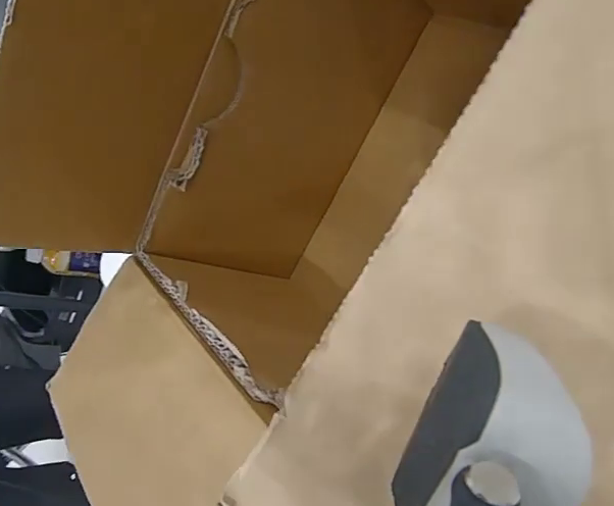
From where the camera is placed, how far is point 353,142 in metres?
0.40

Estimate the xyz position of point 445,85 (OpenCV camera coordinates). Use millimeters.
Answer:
(92, -111, 367)

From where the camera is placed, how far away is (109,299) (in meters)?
0.32

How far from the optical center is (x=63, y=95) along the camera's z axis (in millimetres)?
252

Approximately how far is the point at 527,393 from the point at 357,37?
0.32m

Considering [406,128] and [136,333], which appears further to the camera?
[406,128]

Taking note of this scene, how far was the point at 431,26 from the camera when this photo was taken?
0.38 metres

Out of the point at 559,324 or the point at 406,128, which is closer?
the point at 559,324

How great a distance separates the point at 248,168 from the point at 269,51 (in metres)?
0.08

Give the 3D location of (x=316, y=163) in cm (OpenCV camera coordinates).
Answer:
(0.5, -6.3, 39.0)

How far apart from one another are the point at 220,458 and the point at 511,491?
18.9 centimetres

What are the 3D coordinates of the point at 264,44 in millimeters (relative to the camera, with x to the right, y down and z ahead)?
(-28, -126, 317)

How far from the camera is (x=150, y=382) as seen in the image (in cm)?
27.6

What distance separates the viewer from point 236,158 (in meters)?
0.34

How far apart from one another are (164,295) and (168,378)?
2.10 inches

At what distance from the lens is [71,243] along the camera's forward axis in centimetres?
29.3

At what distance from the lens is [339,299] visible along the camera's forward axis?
401 millimetres

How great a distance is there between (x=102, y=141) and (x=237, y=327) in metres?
0.14

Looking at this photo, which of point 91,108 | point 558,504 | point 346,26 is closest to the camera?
point 558,504

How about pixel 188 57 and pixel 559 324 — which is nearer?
pixel 559 324

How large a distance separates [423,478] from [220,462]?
0.17 m

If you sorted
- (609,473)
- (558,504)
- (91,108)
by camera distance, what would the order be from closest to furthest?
(558,504) < (609,473) < (91,108)

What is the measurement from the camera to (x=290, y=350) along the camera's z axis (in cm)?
31.9
